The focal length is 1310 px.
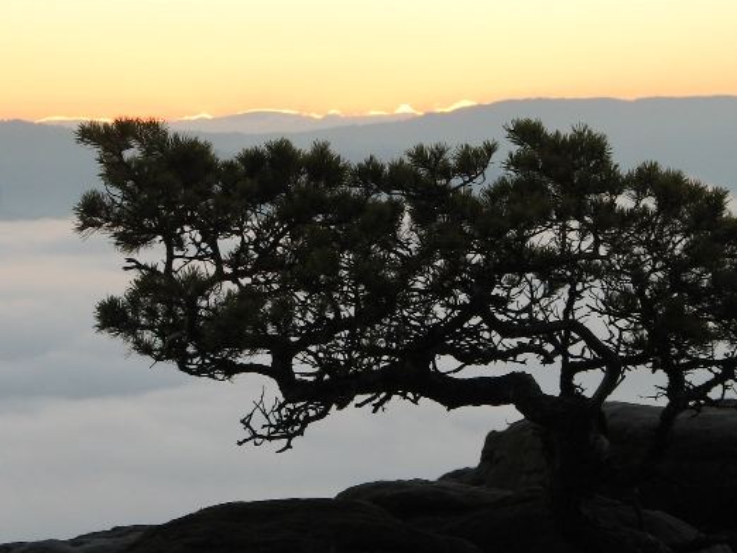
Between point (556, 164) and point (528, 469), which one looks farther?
point (528, 469)

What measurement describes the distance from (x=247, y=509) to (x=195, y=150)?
660cm

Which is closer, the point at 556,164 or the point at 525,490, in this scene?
the point at 556,164

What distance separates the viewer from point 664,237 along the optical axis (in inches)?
867

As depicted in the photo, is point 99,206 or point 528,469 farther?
point 528,469

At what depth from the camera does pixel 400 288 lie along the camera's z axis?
70.0 ft

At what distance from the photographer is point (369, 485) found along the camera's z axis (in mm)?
28464

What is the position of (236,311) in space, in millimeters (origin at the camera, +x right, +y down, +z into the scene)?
(-2093, 548, 20709)

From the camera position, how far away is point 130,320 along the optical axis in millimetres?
22997

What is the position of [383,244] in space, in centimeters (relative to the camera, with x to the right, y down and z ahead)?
(25, -54, 2219)

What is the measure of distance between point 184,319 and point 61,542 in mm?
8566

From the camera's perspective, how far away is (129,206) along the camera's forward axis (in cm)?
2347

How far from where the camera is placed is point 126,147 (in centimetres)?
2355

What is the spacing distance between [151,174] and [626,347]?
343 inches

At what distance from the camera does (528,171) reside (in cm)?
2259

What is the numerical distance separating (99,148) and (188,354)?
4.07m

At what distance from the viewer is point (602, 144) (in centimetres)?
2211

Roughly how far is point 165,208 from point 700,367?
9651 millimetres

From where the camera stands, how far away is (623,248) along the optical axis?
21.7 meters

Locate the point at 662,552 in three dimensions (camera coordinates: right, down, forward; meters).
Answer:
(5.28, 4.95, 23.38)

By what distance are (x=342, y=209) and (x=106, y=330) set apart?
15.4ft
